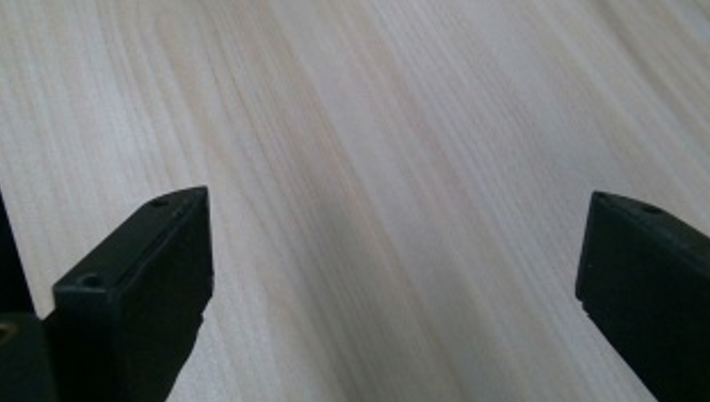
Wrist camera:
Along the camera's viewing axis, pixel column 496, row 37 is 16.4 cm out.
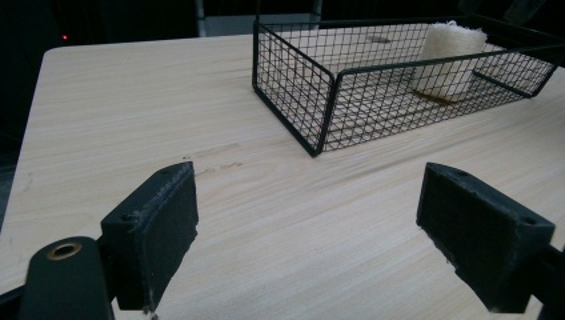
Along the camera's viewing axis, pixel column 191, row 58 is 42.6 cm out.
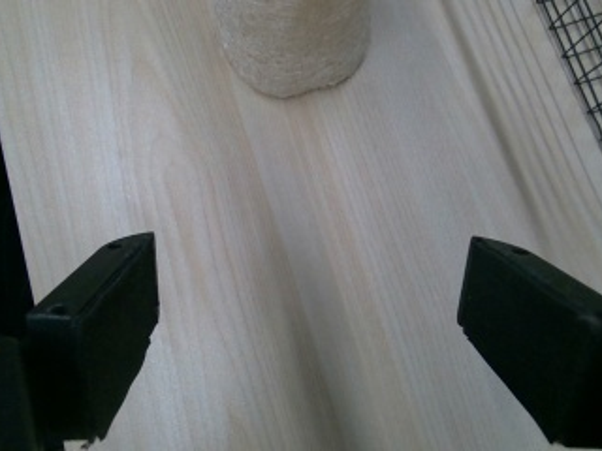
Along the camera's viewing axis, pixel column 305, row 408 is 15.9 cm out.
